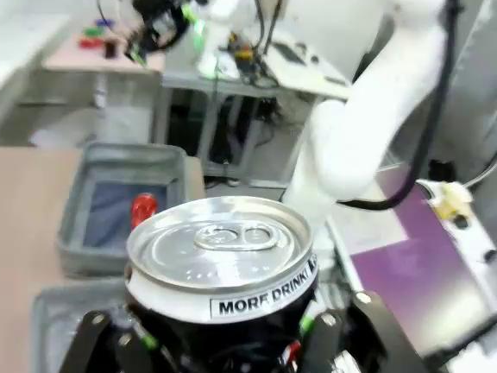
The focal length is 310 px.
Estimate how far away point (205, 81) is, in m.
1.56
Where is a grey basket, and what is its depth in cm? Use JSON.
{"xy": [123, 163], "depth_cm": 66.8}
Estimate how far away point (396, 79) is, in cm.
40.7
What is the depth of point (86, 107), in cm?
251.5
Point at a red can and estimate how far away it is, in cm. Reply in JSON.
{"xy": [145, 203], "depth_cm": 57.9}
